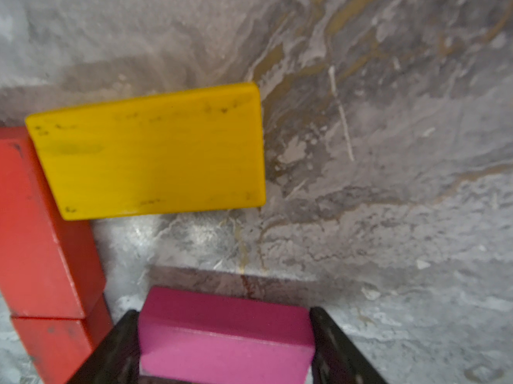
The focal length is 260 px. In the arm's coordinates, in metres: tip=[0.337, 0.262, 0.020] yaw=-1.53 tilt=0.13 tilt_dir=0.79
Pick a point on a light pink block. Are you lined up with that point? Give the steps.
Light pink block: pixel (229, 342)
Going straight down, the gripper lands at: (228, 325)
Gap right in the image ≈ 0.001 m
Gap up in the image ≈ 0.004 m
Image right, in the arm's axes = (cos(yaw), sin(yaw)) = (cos(-1.53), sin(-1.53)) = (0.041, -0.999)
Image up, in the arm's axes = (-sin(yaw), cos(yaw)) = (0.999, 0.041)
Move = gap right × image right + gap up × image up = 0.001 × (0.041, -0.999) + 0.004 × (0.999, 0.041) = (0.004, -0.001) m
Goal = tip + move = (0.337, 0.262) + (0.004, -0.001) = (0.341, 0.261) m
Distance to move = √(0.004² + (-0.001)²) = 0.004 m
Lined up (within 0.02 m)? 0.004 < 0.02, so yes
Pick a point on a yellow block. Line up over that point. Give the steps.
Yellow block: pixel (165, 153)
Going straight down, the gripper lands at: (228, 325)
Gap right in the image ≈ -0.015 m
Gap up in the image ≈ 0.064 m
Image right, in the arm's axes = (cos(yaw), sin(yaw)) = (cos(-1.53), sin(-1.53)) = (0.041, -0.999)
Image up, in the arm's axes = (-sin(yaw), cos(yaw)) = (0.999, 0.041)
Move = gap right × image right + gap up × image up = -0.015 × (0.041, -0.999) + 0.064 × (0.999, 0.041) = (0.063, 0.018) m
Goal = tip + move = (0.337, 0.262) + (0.063, 0.018) = (0.400, 0.280) m
Distance to move = √(0.063² + 0.018²) = 0.066 m
Lined up to begin with (within 0.02 m)? 0.066 ≥ 0.02, so no
